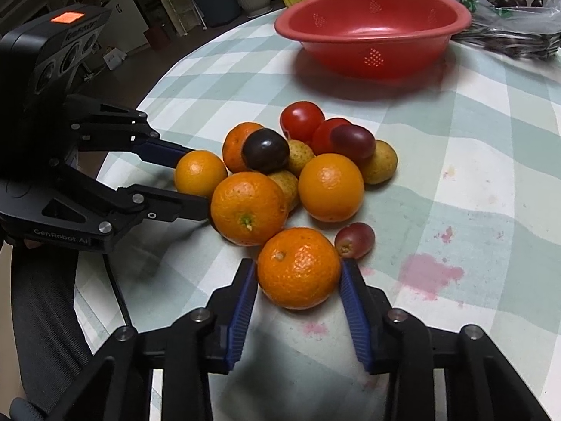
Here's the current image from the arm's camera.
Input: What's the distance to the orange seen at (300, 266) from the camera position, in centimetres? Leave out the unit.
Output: 10.7
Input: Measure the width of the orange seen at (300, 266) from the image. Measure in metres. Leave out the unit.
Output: 0.036
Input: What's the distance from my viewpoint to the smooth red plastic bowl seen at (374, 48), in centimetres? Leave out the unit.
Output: 17.0
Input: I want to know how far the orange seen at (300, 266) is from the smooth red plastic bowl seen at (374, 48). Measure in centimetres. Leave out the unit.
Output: 16.4
